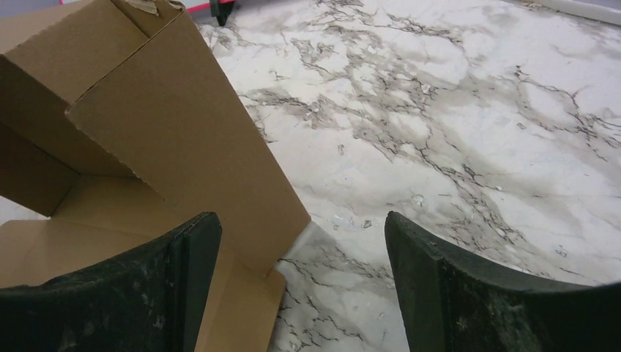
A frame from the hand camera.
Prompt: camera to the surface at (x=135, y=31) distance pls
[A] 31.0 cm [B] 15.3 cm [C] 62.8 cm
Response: B

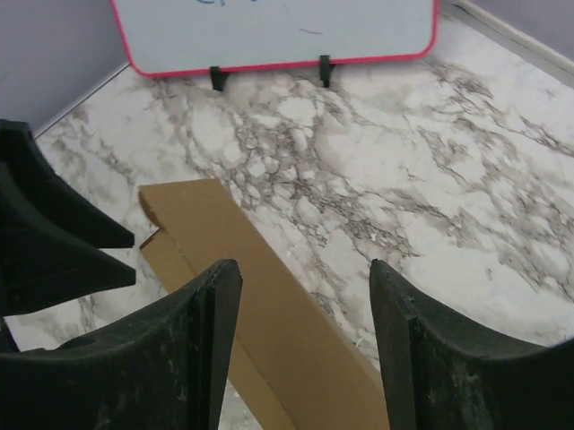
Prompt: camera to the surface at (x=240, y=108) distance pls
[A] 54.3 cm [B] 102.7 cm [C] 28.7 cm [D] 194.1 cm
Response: A

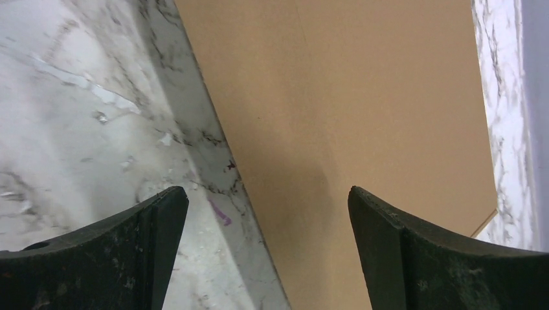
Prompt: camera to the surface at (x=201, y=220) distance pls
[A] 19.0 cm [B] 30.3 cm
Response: A

